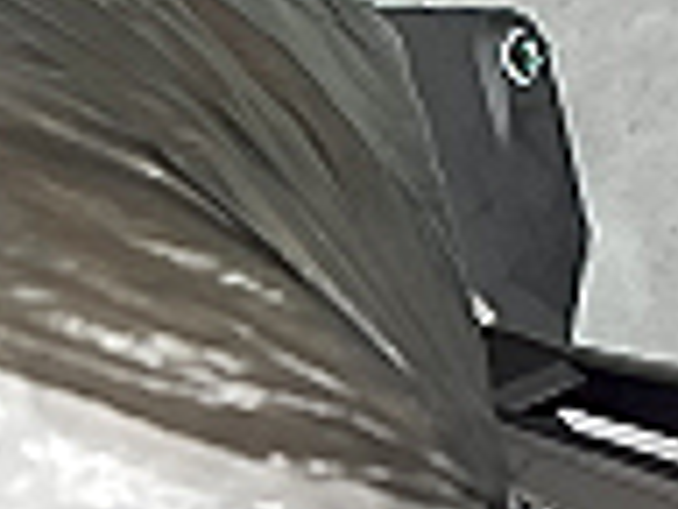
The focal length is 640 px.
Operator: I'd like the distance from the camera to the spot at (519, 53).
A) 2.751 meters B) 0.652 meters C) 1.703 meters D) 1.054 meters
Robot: B) 0.652 meters
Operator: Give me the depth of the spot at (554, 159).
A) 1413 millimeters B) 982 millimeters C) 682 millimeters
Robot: C) 682 millimeters
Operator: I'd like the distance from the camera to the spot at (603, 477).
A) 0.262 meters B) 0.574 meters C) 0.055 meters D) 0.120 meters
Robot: A) 0.262 meters
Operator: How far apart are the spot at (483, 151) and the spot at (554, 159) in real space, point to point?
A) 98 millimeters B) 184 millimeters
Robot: A) 98 millimeters
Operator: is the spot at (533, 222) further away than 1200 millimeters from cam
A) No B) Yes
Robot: A) No
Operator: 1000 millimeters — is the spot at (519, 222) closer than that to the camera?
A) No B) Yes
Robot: B) Yes
